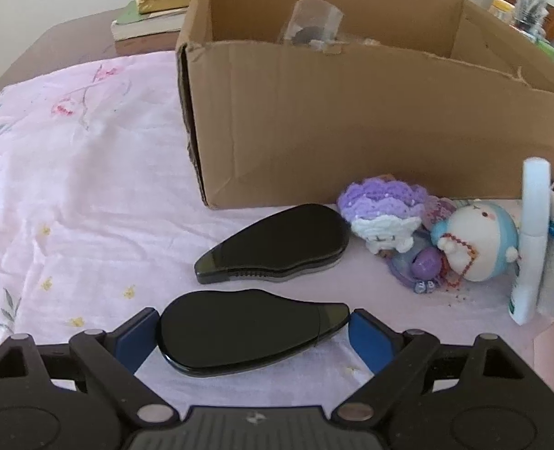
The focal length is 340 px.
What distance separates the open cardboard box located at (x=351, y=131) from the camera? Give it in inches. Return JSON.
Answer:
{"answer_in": 6.4}
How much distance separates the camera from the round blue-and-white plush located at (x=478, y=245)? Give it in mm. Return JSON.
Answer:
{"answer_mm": 155}
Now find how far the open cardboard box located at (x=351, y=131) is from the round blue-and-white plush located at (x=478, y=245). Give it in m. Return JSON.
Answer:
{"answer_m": 0.089}
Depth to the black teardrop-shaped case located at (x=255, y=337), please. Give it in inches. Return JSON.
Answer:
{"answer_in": 5.5}
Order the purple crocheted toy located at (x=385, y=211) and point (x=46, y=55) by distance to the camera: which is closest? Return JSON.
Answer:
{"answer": "purple crocheted toy located at (x=385, y=211)"}
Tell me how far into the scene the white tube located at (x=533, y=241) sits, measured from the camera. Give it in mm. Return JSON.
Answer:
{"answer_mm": 144}
